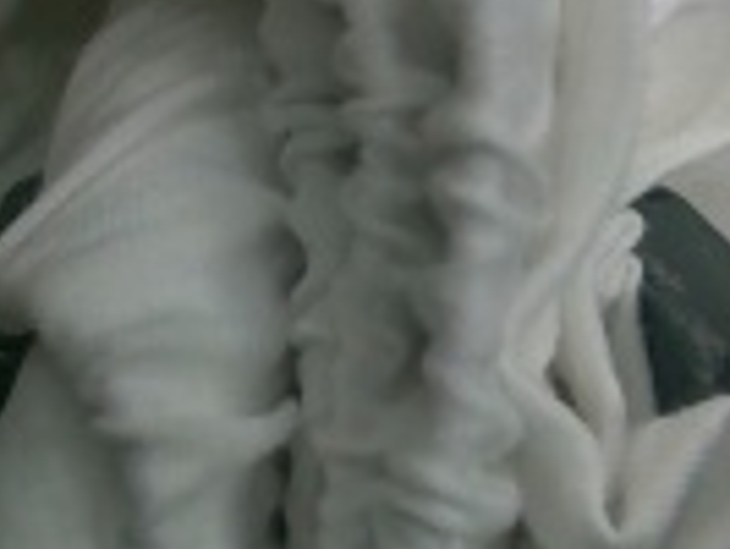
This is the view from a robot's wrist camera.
depth at the spot at pixel (200, 139): 3.1 inches
the spot at pixel (447, 222) range from camera: 2.7 inches
3D dist the spot at pixel (447, 222) to the spot at pixel (288, 343): 0.5 inches
camera depth of the spot at pixel (288, 343): 3.0 inches
the spot at pixel (496, 299) distance to camera: 2.7 inches
